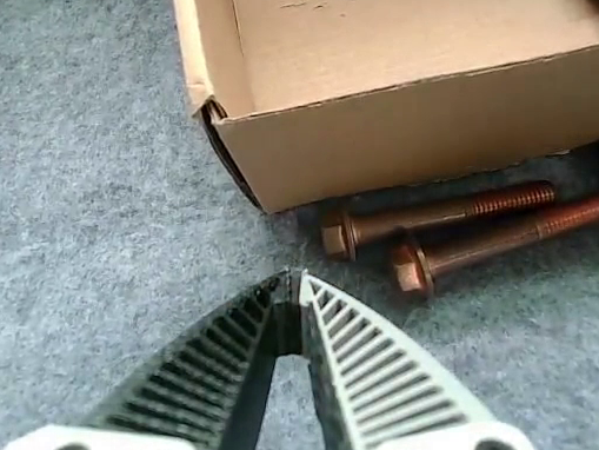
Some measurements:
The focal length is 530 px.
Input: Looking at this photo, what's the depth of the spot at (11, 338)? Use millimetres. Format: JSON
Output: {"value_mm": 159}
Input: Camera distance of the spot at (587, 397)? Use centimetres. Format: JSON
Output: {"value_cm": 14}
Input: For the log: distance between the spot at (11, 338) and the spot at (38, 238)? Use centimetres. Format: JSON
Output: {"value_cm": 3}
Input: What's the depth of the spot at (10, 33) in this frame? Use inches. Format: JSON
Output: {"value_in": 8}
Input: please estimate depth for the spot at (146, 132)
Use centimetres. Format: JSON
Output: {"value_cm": 18}
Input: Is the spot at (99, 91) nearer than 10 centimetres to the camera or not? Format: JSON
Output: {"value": false}
